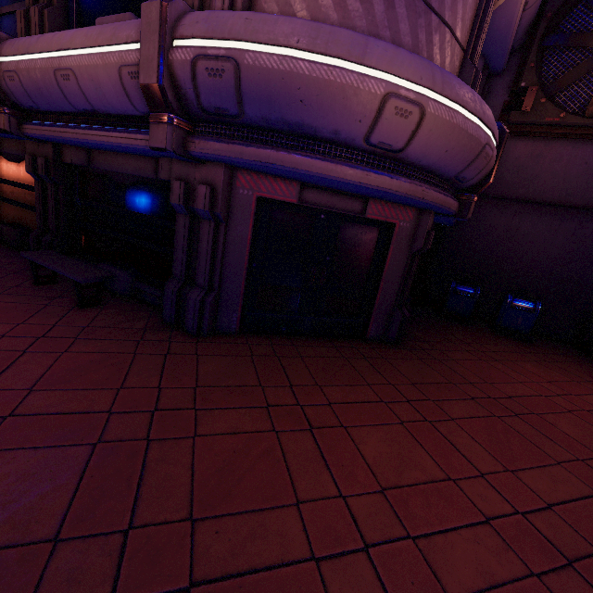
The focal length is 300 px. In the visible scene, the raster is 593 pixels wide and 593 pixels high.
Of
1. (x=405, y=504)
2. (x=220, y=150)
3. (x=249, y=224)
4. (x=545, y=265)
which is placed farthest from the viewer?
(x=545, y=265)

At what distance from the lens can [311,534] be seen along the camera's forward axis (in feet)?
7.84

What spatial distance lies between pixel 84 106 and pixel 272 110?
12.1 feet

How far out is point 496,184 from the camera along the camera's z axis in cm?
976

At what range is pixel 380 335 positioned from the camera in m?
6.68

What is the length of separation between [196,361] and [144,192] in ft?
13.0

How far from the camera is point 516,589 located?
227cm

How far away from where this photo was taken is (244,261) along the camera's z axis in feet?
17.4

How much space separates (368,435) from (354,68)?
4418 mm

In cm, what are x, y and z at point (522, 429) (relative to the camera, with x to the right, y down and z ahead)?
(332, 196, 436)

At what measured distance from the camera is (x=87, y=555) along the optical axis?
199cm

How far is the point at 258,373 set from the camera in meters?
4.52

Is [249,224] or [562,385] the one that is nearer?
[249,224]

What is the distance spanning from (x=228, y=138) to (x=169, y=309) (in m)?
3.13

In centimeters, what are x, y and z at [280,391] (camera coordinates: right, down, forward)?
(-23, 134, 418)

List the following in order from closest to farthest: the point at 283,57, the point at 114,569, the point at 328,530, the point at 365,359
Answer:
the point at 114,569 < the point at 328,530 < the point at 283,57 < the point at 365,359

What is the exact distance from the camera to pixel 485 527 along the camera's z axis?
2.72 meters

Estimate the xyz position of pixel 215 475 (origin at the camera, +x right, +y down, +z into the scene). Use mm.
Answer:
(-747, 1652, 2732)

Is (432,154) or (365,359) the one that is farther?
(365,359)

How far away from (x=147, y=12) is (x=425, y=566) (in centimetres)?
644

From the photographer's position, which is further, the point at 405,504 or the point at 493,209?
the point at 493,209

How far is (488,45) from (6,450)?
12.5 m

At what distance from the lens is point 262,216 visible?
5.23 meters
